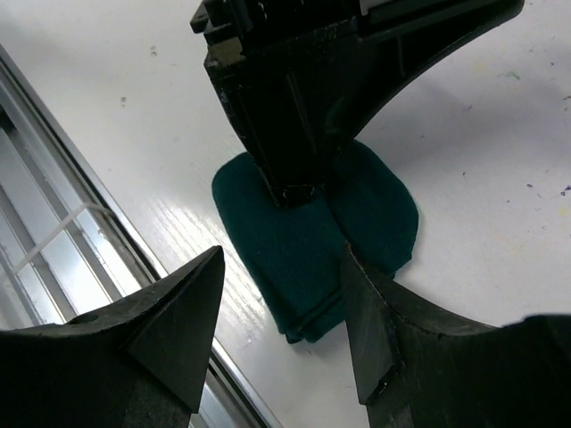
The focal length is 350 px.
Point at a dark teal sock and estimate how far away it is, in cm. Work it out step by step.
Position in the image: (290, 249)
Opposite edges: (245, 265), (399, 183)
Size in pixels = sqrt((399 - 245)^2 + (265 - 183)^2) = 174 px
Actual size: about 8.8 cm
Distance = focal length * actual size / size in pixels = 350 * 8.8 / 174 = 17.7 cm
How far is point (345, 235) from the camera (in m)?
0.17
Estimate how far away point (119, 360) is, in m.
0.06
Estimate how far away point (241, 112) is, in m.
0.12
